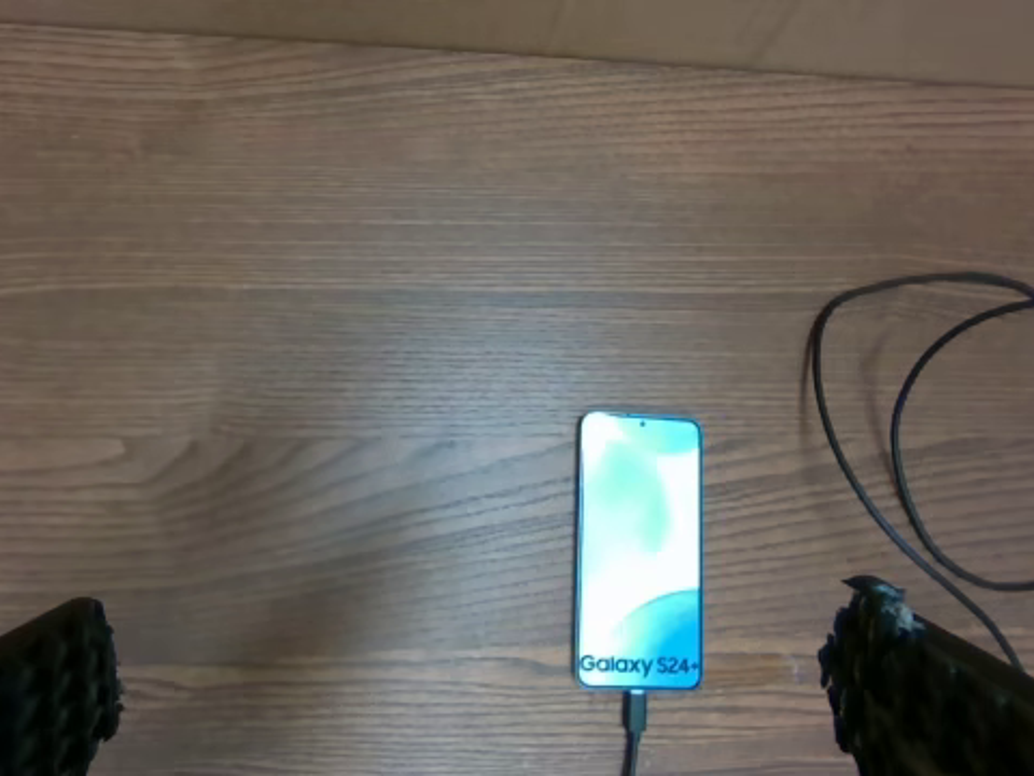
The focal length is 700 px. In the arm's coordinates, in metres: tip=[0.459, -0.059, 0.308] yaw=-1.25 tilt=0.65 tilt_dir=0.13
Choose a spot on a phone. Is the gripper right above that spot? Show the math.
Phone: pixel (638, 563)
Going straight down, the gripper lands at: (369, 544)
Error right in the picture ≈ 0.157 m
Error up in the picture ≈ -0.009 m
Picture right, in the arm's axes = (cos(yaw), sin(yaw)) = (cos(-1.25), sin(-1.25)) = (0.315, -0.949)
Picture up, in the arm's axes = (-sin(yaw), cos(yaw)) = (0.949, 0.315)
Move = error right · picture right + error up · picture up = 0.157 · (0.315, -0.949) + (-0.009) · (0.949, 0.315) = (0.041, -0.152) m
Target = tip + move = (0.459, -0.059) + (0.041, -0.152) = (0.500, -0.211) m
Distance to move = √(0.041² + (-0.152)²) = 0.157 m
Lined up (within 0.02 m)? 0.157 ≥ 0.02, so no
